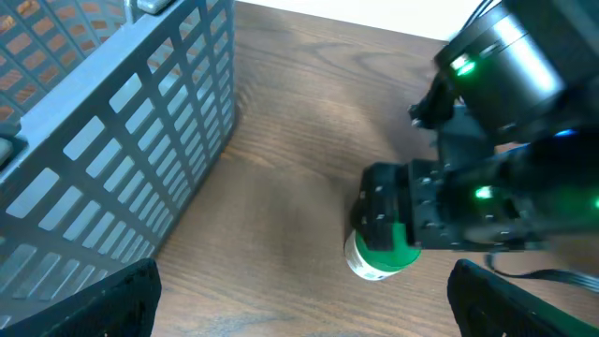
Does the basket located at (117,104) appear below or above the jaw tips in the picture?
Above

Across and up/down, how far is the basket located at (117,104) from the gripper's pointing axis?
Left by 10.8 cm, then up by 2.8 cm

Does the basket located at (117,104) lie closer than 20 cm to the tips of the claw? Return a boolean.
True

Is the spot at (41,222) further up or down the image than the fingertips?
Up

